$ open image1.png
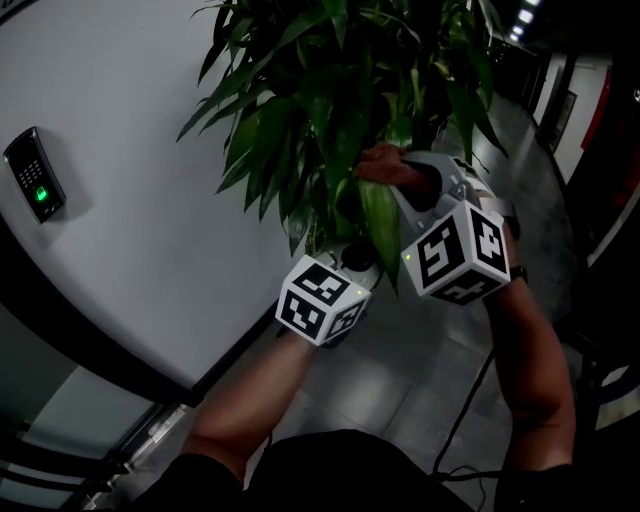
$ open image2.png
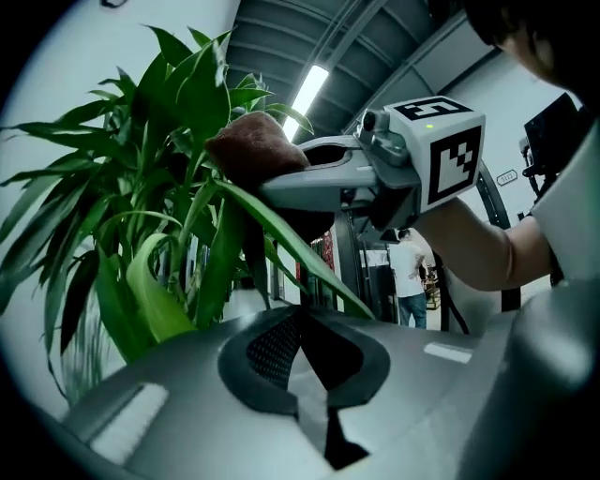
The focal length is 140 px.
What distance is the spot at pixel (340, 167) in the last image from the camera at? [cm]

The depth is 11.5 cm.

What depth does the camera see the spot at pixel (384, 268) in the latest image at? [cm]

Depth: 210.9 cm.

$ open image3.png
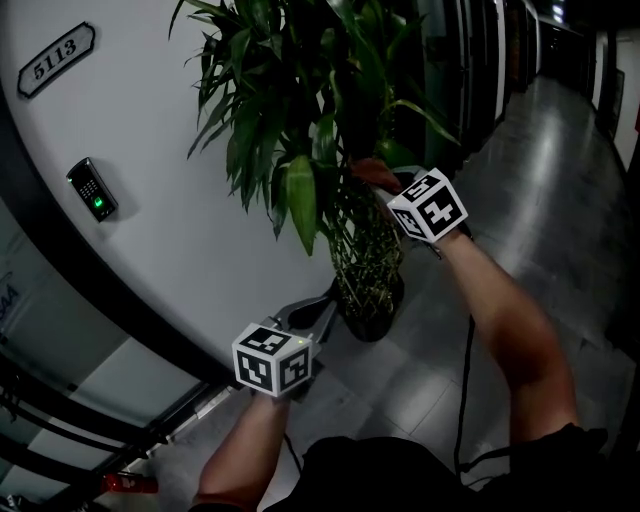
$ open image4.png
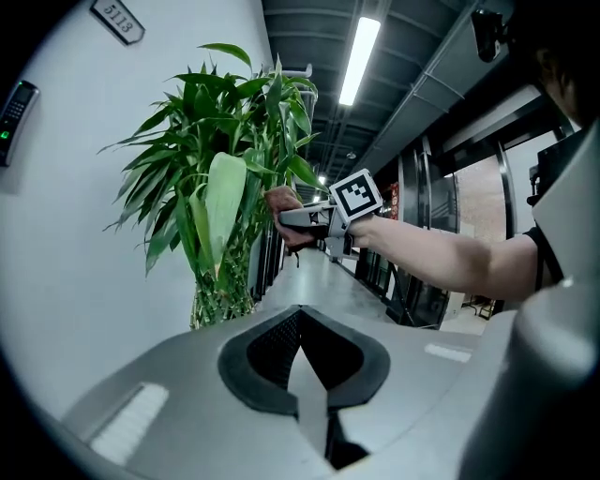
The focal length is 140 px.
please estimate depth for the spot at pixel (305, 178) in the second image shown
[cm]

It's 11.6 cm away.

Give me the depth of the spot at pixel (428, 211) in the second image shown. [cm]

Depth: 10.8 cm.

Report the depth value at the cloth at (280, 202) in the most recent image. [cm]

28.4 cm or so.

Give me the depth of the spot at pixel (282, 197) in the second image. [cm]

Estimated at 12.5 cm.

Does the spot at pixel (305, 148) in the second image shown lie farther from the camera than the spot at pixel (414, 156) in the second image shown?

Yes

